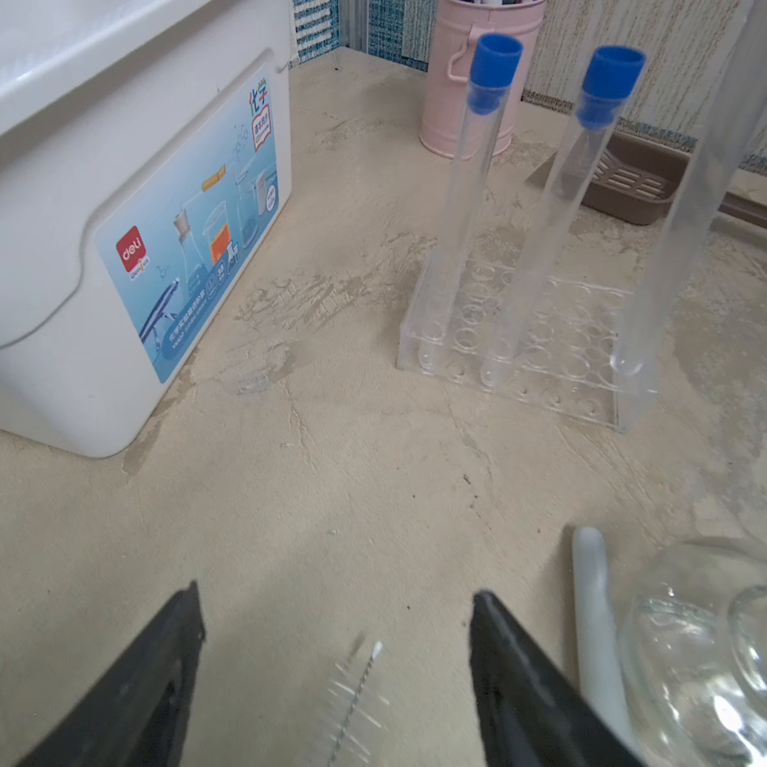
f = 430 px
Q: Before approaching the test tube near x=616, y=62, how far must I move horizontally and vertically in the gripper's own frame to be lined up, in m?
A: right 0.090 m, up 0.108 m
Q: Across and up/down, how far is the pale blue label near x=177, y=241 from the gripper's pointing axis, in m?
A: left 0.082 m, up 0.042 m
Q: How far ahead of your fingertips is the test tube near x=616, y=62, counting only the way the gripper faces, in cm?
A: 9.8 cm
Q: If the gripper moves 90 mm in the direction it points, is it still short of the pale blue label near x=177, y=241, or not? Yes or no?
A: yes
